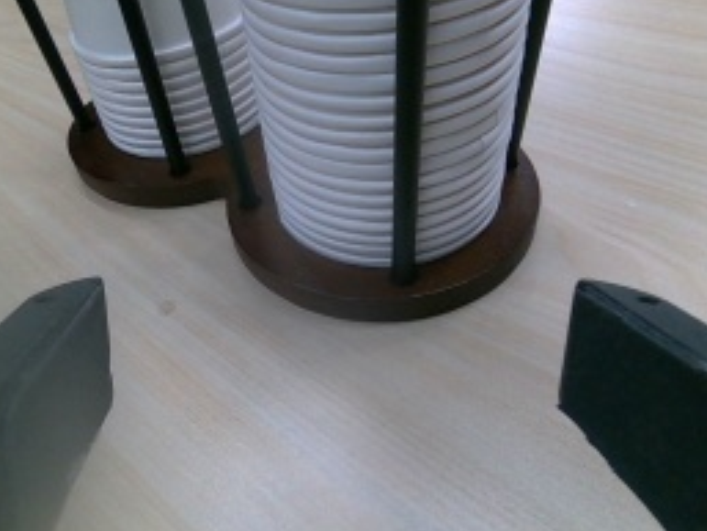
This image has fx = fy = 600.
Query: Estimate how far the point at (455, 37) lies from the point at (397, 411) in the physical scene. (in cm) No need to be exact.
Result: 9 cm
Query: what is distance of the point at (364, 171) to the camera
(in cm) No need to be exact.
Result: 16 cm
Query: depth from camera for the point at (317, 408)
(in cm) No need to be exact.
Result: 16 cm
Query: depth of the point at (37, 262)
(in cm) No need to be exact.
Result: 21 cm
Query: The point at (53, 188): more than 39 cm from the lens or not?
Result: Nope
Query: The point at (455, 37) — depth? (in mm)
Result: 136 mm
